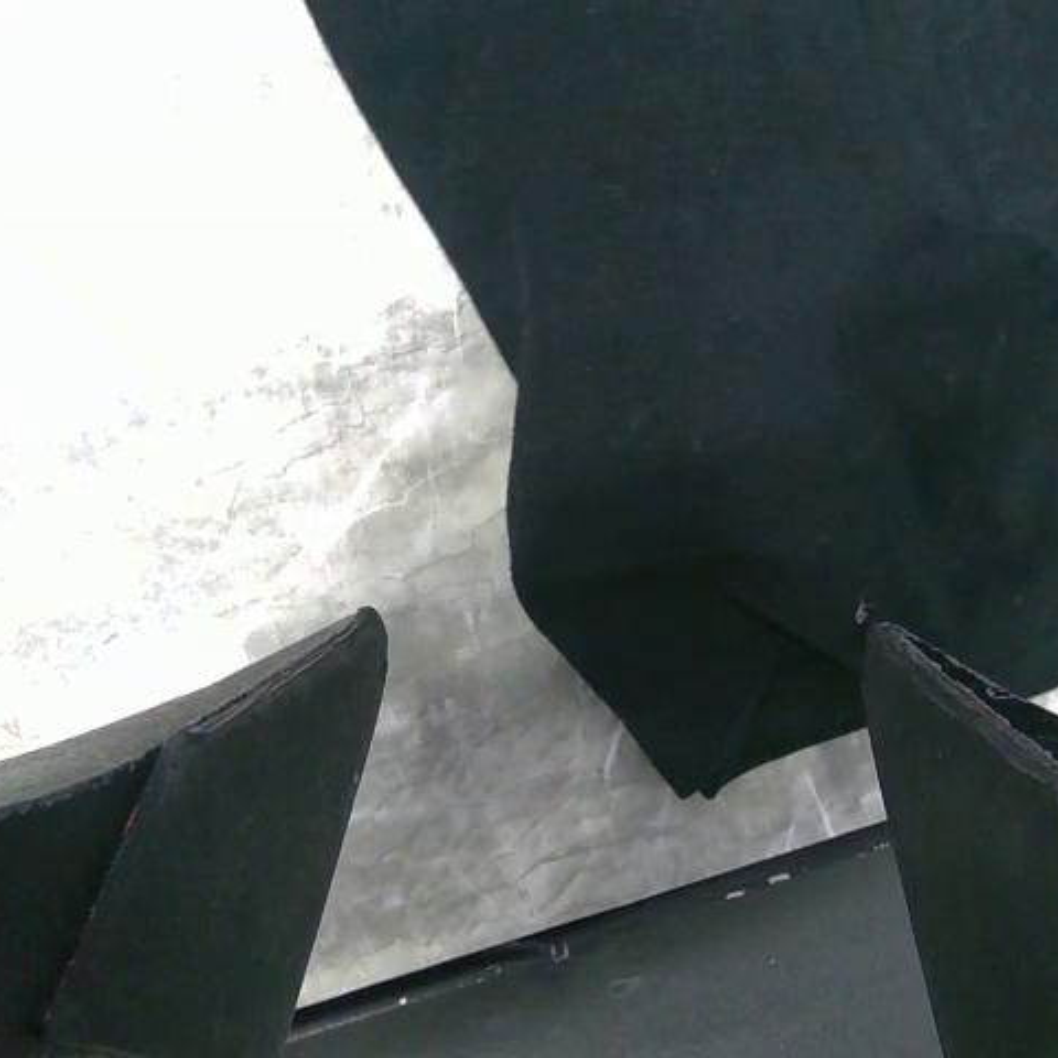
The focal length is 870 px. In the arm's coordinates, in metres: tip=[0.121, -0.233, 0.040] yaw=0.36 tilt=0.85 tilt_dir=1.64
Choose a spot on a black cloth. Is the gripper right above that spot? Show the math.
Black cloth: at (805, 263)
Going straight down, the gripper lands at: (588, 616)
Offset right in the picture ≈ 0.046 m
Offset up in the picture ≈ 0.071 m
Picture right, in the arm's axes = (cos(yaw), sin(yaw)) = (cos(0.36), sin(0.36)) = (0.936, 0.352)
Picture up, in the arm's axes = (-sin(yaw), cos(yaw)) = (-0.352, 0.936)
Move = offset right × picture right + offset up × picture up = 0.046 × (0.936, 0.352) + 0.071 × (-0.352, 0.936) = (0.018, 0.083) m
Target = tip + move = (0.121, -0.233) + (0.018, 0.083) = (0.139, -0.150) m
Length of the move = √(0.018² + 0.083²) = 0.085 m
Lined up (within 0.02 m)? 0.085 ≥ 0.02, so no
